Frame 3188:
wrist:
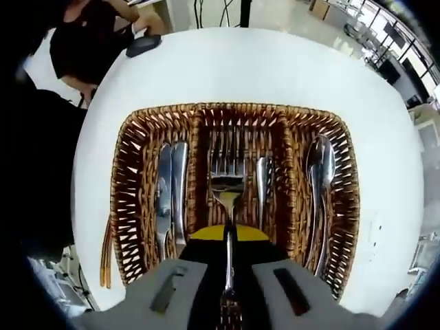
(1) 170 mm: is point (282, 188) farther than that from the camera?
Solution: no
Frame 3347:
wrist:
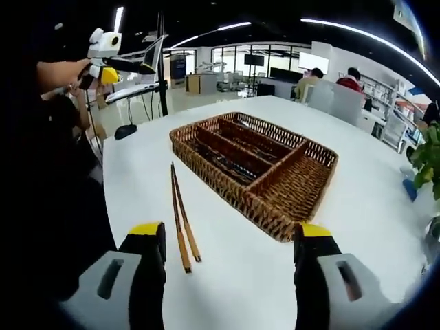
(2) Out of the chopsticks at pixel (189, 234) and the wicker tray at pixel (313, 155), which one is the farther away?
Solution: It's the wicker tray.
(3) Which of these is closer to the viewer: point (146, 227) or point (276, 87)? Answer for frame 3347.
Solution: Point (146, 227) is the nearer one.
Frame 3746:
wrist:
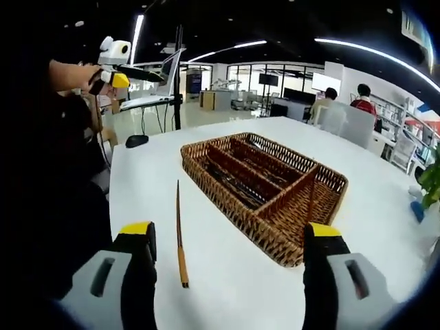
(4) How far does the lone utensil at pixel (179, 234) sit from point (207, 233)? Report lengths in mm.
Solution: I'd say 44 mm.
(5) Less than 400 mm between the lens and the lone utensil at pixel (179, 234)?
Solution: yes
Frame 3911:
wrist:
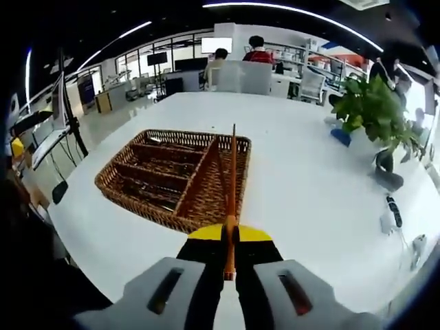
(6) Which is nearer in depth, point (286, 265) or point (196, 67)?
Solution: Point (286, 265) is nearer.
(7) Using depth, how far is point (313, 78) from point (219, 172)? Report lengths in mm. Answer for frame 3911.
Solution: Just about 2845 mm.
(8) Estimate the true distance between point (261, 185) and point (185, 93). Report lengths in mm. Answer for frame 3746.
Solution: About 6465 mm, straight-line.
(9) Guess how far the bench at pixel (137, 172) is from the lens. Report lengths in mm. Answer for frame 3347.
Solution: Its depth is about 290 mm.
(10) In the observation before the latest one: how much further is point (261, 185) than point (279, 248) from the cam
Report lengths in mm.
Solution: by 119 mm
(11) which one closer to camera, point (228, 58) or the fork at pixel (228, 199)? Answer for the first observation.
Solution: The fork at pixel (228, 199), I think.
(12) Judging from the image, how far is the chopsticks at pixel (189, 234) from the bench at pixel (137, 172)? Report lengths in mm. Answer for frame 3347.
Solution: Close to 202 mm.
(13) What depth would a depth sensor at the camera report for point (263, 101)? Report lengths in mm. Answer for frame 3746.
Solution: It's about 4941 mm away.
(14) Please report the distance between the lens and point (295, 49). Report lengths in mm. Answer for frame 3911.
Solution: Roughly 3017 mm from the viewpoint.
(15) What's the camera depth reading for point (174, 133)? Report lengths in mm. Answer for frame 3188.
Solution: Looks like 168 mm.
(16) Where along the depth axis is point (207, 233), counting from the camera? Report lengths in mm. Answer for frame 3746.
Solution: It's about 205 mm away.
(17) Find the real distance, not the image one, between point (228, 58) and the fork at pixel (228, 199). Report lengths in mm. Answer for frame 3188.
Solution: I get 233 mm.
